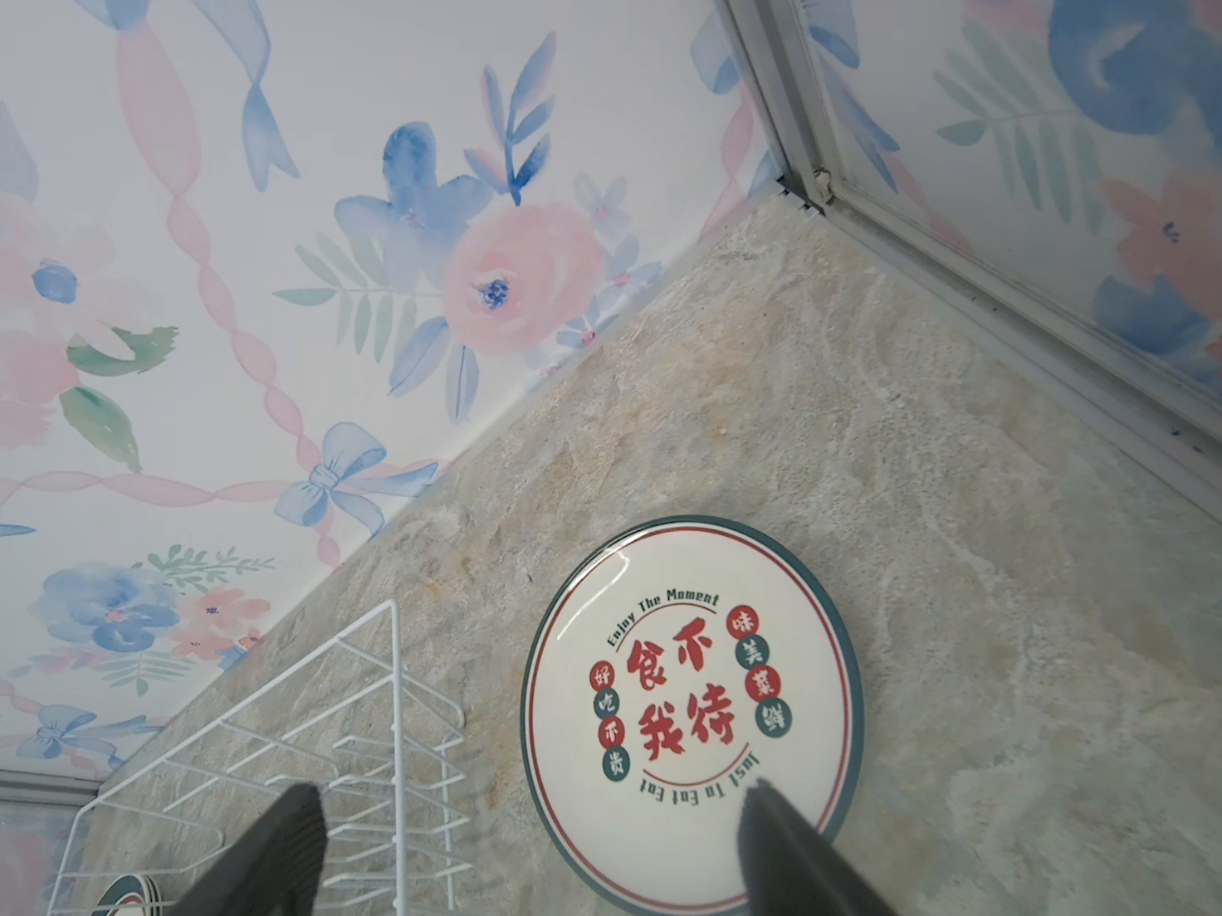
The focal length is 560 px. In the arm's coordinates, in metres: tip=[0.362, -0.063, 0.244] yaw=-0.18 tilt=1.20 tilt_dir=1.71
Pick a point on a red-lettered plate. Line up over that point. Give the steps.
Red-lettered plate: pixel (691, 682)
Where the gripper would land: (852, 877)
Offset right in the image ≈ -0.056 m
Offset up in the image ≈ 0.091 m
Image right, in the arm's axes = (cos(yaw), sin(yaw)) = (cos(-0.18), sin(-0.18)) = (0.984, -0.179)
Image up, in the arm's axes = (-sin(yaw), cos(yaw)) = (0.179, 0.984)
Move = offset right * image right + offset up * image up = -0.056 * (0.984, -0.179) + 0.091 * (0.179, 0.984) = (-0.039, 0.100) m
Goal = tip + move = (0.362, -0.063) + (-0.039, 0.100) = (0.323, 0.037) m
Distance to move = sqrt((-0.039)^2 + 0.100^2) = 0.107 m
Already lined up (within 0.02 m)? 0.107 >= 0.02, so no
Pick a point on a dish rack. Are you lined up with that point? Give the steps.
Dish rack: pixel (376, 744)
Where the gripper would land: (852, 877)
Offset right in the image ≈ -0.338 m
Offset up in the image ≈ 0.101 m
Image right, in the arm's axes = (cos(yaw), sin(yaw)) = (cos(-0.18), sin(-0.18)) = (0.984, -0.179)
Image up, in the arm's axes = (-sin(yaw), cos(yaw)) = (0.179, 0.984)
Move = offset right * image right + offset up * image up = -0.338 * (0.984, -0.179) + 0.101 * (0.179, 0.984) = (-0.315, 0.160) m
Goal = tip + move = (0.362, -0.063) + (-0.315, 0.160) = (0.047, 0.097) m
Distance to move = sqrt((-0.315)^2 + 0.160^2) = 0.353 m
Lined up (within 0.02 m)? 0.353 >= 0.02, so no
